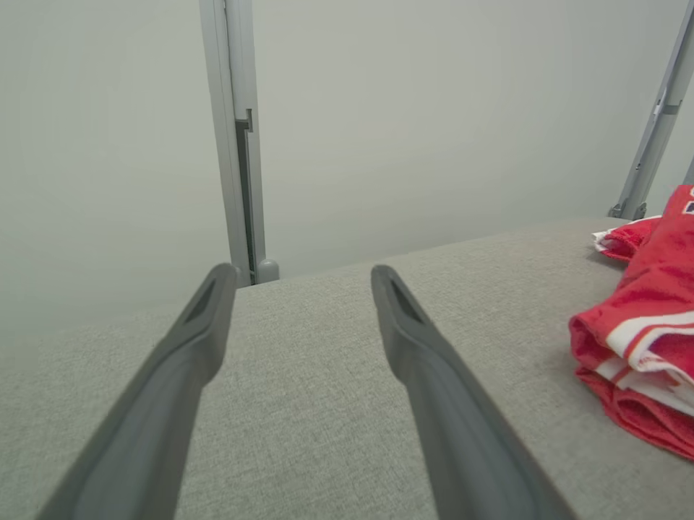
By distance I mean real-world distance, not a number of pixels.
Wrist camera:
Estimate the distance that separates pixel (282, 421) and pixel (522, 388). Use a full sentence.

A straight line from pixel (282, 421) to pixel (522, 388) would be 6.2 inches long.

Estimate the distance that separates pixel (621, 58) and pixel (312, 221). Use a full sentence.

A straight line from pixel (621, 58) to pixel (312, 221) would be 31.4 inches long.

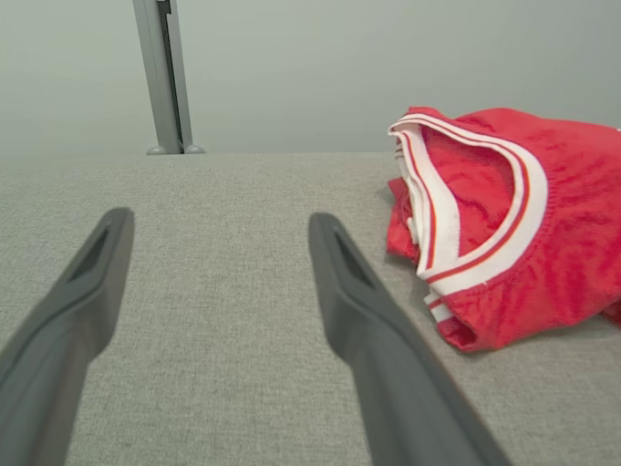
Estimate the distance that separates pixel (367, 167) and pixel (367, 223). Use a full sentence.

A straight line from pixel (367, 167) to pixel (367, 223) would be 4.4 inches long.

Estimate the distance that separates pixel (585, 178) and pixel (552, 53). Use a full sentence.

A straight line from pixel (585, 178) to pixel (552, 53) would be 20.9 inches long.

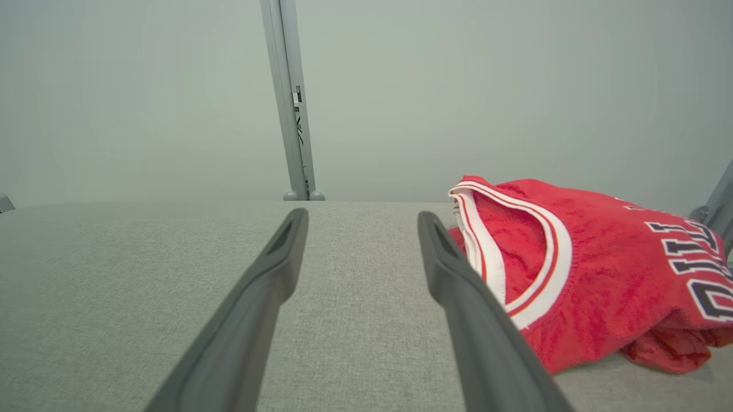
Estimate the distance that separates pixel (519, 89) and pixel (309, 149). Use a full sentence.

A straight line from pixel (519, 89) to pixel (309, 149) would be 19.4 inches long.

Estimate the distance that separates pixel (89, 277) and pixel (633, 89). Use a full sentence.

A straight line from pixel (89, 277) to pixel (633, 89) would be 37.7 inches long.

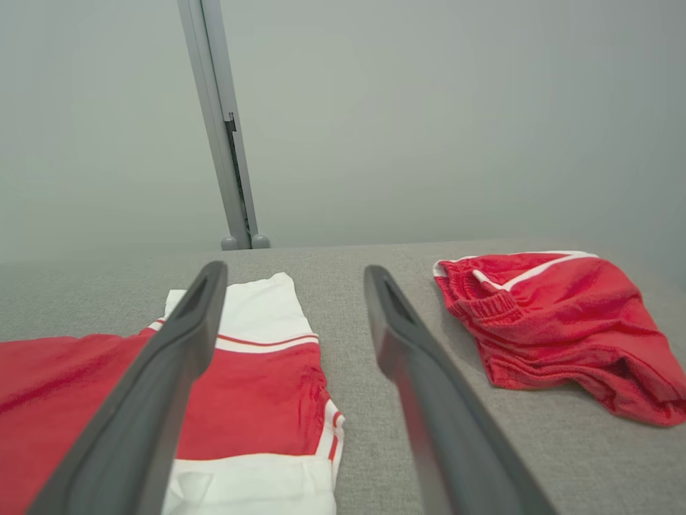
Estimate the distance that separates pixel (232, 86) and pixel (99, 120). Use a full sentence.

A straight line from pixel (232, 86) to pixel (99, 120) would be 11.2 inches long.

Estimate the distance that separates pixel (532, 453) and pixel (619, 103). Use a full sentence.

A straight line from pixel (532, 453) to pixel (619, 103) would be 26.7 inches long.

